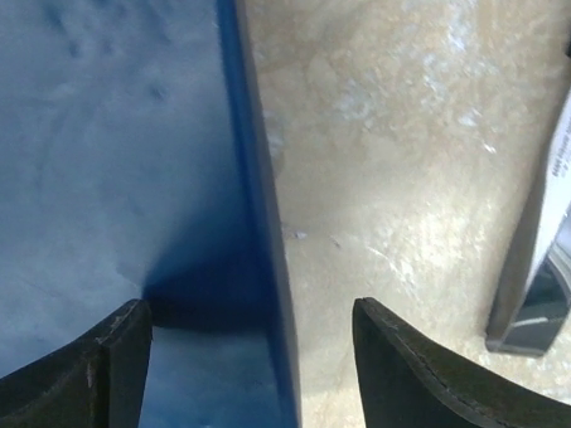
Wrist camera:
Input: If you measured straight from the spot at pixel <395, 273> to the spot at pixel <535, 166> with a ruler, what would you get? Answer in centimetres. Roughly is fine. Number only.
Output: 6
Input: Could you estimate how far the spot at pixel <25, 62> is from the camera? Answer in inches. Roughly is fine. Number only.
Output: 5
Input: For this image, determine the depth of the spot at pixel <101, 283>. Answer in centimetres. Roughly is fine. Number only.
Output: 14
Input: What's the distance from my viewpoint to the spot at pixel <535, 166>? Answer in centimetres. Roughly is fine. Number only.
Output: 21
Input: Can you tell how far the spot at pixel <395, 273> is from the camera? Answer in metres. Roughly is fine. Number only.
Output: 0.22
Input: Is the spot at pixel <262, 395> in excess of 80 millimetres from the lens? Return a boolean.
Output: true
